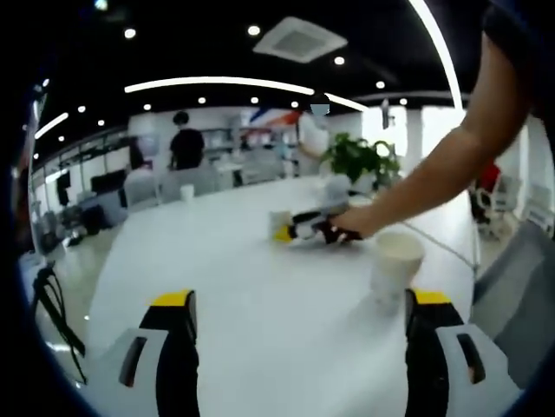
1. Any idea how far the white counter at column 260, row 287 is from the surface at column 384, row 108? Report lengths in millimeters. Digits only.
2319
2. Looking at this photo, what's the depth of the white counter at column 260, row 287? Report lengths in millimeters. Digits only.
295
3. Please report the distance between the lens and the surface at column 420, row 123. Report lengths in millimeters. Digits only.
4097
4. what's the real distance the surface at column 280, row 60 to the surface at column 429, row 250
Report lengths in millimeters. Digits only.
3910
5. the depth at the surface at column 384, row 108? Report lengths in millimeters. Digits only.
1779
6. So how far is the surface at column 399, row 355 from the surface at column 253, row 222? Report lengths in millimeters. Digits only.
524
7. Depth of the surface at column 280, row 60 from the viewer? Report lengths in millimeters. Digits only.
2697
